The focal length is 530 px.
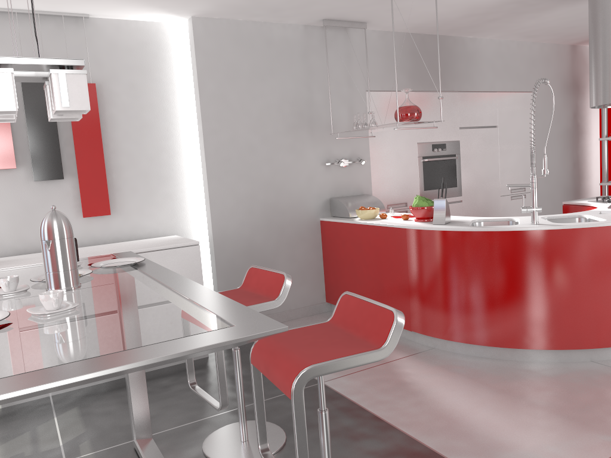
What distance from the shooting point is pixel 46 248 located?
68.5 inches

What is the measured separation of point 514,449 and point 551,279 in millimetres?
1252

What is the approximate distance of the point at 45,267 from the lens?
5.77ft

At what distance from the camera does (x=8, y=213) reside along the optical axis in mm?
3816

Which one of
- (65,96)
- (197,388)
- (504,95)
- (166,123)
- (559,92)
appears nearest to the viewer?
(65,96)

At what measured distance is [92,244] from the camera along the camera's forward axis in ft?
13.5

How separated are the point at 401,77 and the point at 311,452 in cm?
384

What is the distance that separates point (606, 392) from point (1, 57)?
10.5 ft

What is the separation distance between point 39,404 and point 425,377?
243 cm

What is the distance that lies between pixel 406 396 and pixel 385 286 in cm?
119

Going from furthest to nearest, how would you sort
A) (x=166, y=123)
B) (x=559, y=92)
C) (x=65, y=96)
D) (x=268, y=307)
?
(x=559, y=92)
(x=166, y=123)
(x=268, y=307)
(x=65, y=96)

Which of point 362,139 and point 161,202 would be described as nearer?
point 161,202

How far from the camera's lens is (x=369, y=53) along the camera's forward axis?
5020 mm

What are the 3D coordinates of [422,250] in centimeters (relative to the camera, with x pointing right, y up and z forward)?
(82, -15, 371)

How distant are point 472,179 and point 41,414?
182 inches

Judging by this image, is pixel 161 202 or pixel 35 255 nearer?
pixel 35 255

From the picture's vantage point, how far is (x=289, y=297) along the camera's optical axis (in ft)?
15.6

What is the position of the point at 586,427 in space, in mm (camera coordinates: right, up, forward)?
(1360, -961, 2564)

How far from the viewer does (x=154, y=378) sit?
11.9ft

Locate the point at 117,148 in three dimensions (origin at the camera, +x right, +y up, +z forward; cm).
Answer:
(-147, 63, 416)

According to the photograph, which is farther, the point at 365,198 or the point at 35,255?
the point at 365,198

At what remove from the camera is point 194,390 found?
2.63 m

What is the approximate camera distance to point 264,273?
2.70 metres
